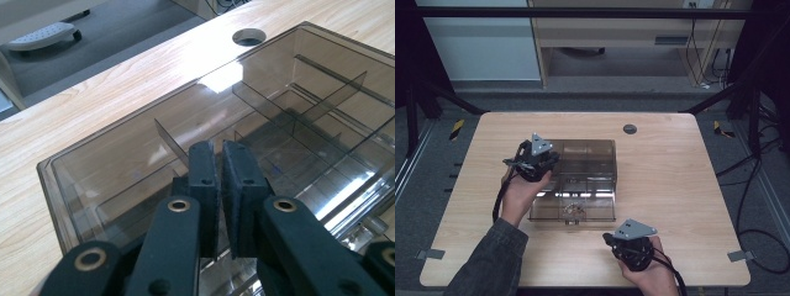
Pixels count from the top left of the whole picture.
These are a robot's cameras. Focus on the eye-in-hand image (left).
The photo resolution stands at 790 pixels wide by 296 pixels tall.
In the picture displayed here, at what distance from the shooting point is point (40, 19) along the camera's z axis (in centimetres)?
108.3

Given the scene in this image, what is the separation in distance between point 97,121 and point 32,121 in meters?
0.089

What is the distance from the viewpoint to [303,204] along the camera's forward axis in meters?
0.071

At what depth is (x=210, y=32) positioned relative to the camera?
42.0 centimetres

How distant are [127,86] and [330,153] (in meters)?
0.258

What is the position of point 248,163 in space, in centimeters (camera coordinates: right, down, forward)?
(1.7, 0.5, 9.2)

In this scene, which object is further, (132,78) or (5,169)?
(132,78)

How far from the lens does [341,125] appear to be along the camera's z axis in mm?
243

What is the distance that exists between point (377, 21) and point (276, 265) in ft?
1.475

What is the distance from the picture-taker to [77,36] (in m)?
1.592

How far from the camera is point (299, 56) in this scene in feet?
0.773

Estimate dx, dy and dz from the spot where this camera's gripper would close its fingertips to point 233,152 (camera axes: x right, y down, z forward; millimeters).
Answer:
(7, -6, -15)

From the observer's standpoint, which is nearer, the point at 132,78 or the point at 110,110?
the point at 110,110

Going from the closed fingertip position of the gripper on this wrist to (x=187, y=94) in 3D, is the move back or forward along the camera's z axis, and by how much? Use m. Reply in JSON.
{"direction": "forward", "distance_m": 0.079}

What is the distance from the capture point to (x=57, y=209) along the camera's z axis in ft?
0.451

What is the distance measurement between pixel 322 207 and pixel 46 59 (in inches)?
66.72

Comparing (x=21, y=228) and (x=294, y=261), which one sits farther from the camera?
(x=21, y=228)

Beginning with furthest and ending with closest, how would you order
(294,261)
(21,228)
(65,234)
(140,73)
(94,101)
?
(140,73) → (94,101) → (21,228) → (65,234) → (294,261)

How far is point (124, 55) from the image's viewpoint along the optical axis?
142.8 cm

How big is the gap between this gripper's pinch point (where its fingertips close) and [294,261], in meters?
0.063

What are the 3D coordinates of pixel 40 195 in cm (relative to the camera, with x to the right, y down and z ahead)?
(-15.9, 4.8, 26.5)

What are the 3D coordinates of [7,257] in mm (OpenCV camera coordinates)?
(-168, 96, 228)

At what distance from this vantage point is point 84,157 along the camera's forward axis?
0.562 feet

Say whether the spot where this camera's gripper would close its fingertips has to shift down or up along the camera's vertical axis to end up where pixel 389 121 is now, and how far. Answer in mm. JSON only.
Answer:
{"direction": "up", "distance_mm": 27}

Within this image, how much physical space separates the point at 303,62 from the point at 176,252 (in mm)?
227

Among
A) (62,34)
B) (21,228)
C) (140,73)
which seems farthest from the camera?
(62,34)

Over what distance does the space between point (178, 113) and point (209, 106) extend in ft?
0.094
